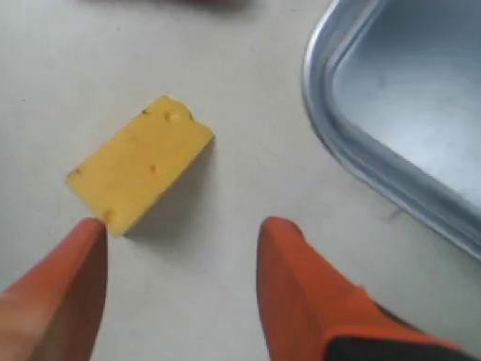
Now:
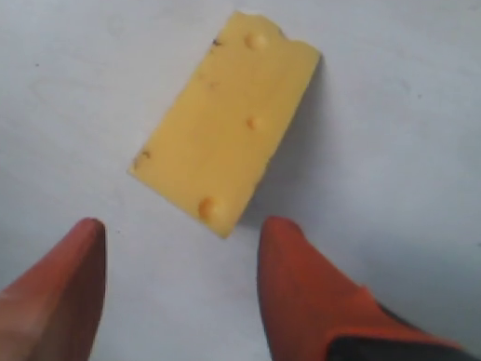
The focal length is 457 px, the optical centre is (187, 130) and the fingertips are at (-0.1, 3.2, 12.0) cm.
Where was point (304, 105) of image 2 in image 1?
[198, 167]
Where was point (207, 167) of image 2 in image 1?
[115, 188]
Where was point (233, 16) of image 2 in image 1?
[161, 98]
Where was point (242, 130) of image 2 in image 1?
[146, 172]
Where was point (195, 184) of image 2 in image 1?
[105, 199]
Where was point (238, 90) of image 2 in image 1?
[150, 145]
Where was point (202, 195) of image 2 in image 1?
[108, 207]
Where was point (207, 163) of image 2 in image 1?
[116, 186]
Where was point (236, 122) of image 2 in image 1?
[143, 166]
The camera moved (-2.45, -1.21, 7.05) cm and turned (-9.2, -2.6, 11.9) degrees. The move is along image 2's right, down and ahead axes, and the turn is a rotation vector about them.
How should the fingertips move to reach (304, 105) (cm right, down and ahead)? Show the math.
Match in image 1: (198, 167)
Lens distortion: small
Corrected for the turn = (198, 167) rotated by (9.2, 2.6, -11.9) degrees = (218, 89)
Shift in x = 218 - 304 = -86 px
Pixels from centre = 218 - 187 = 31 px
Depth = (focal length * move right - pixels from centre * move ahead) / shift = (457 * (-2.45) - 31 * 7.05) / (-86) = (-1119.65 - 218.55) / (-86) = -1338.2 / (-86) = 15.6 cm
Right of the camera = (x - centre x) * depth / focal length = (304 - 187) * 15.6 / 457 = 4.0 cm
Down from the camera = (y - centre y) * depth / focal length = (105 - 130) * 15.6 / 457 = -0.9 cm
Offset = (right, down, depth) - fingertips = (4.0, -0.9, 15.6) - (-0.1, 3.2, 12.0) = (4.1, -4.1, 3.6) cm
Between the fingers? no
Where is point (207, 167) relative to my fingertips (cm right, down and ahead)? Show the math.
Match in image 1: (115, 188)
Lens distortion: small
Corrected for the turn = (115, 188) rotated by (9.2, 2.6, -11.9) degrees = (142, 126)
Shift in x = 142 - 207 = -65 px
Pixels from centre = 142 - 187 = -45 px
Depth = (focal length * move right - pixels from centre * move ahead) / shift = (457 * (-2.45) - (-45) * 7.05) / (-65) = (-1119.65 - (-317.25)) / (-65) = -802.4 / (-65) = 12.3 cm
Right of the camera = (x - centre x) * depth / focal length = (207 - 187) * 12.3 / 457 = 0.5 cm
Down from the camera = (y - centre y) * depth / focal length = (167 - 130) * 12.3 / 457 = 1.0 cm
Offset = (right, down, depth) - fingertips = (0.5, 1.0, 12.3) - (-0.1, 3.2, 12.0) = (0.6, -2.2, 0.3) cm
Between the fingers? no
